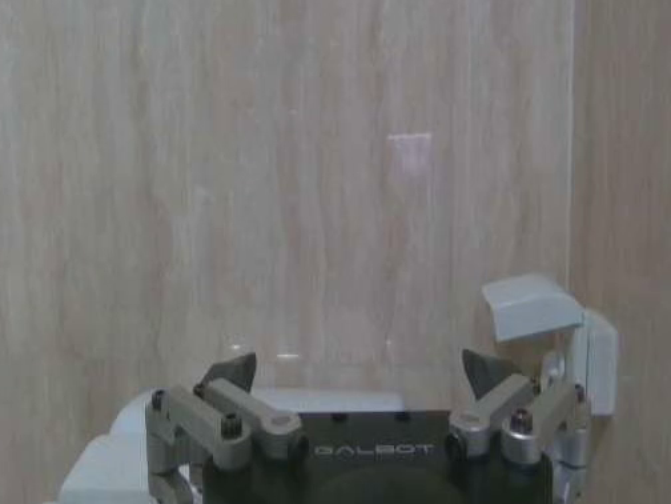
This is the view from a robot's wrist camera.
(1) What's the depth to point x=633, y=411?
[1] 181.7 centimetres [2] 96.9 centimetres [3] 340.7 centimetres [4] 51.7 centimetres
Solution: 4
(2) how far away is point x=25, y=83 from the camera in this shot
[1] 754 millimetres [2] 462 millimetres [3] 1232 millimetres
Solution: 1
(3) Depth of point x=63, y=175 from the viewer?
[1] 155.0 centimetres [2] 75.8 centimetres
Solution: 2
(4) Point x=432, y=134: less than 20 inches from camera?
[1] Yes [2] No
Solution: 2
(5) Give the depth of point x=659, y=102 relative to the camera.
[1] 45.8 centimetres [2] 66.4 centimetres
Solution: 1
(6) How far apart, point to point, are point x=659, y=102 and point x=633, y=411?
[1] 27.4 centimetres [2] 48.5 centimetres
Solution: 1
